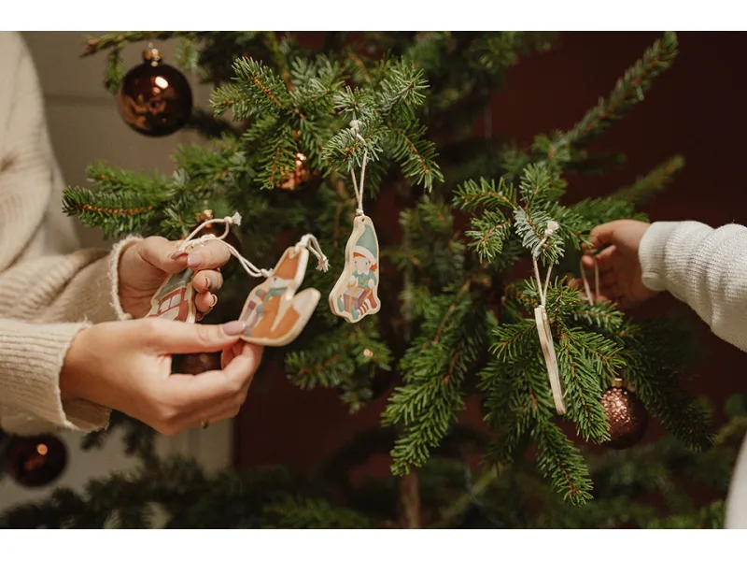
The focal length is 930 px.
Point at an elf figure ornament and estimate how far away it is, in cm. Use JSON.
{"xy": [358, 265], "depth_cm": 69.1}
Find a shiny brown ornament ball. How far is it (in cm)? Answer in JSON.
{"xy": [155, 97], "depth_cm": 81.7}
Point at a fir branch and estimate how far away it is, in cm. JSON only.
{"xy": [432, 379], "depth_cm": 77.2}
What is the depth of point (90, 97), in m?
1.036
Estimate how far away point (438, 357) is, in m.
0.785
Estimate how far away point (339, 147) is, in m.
0.679
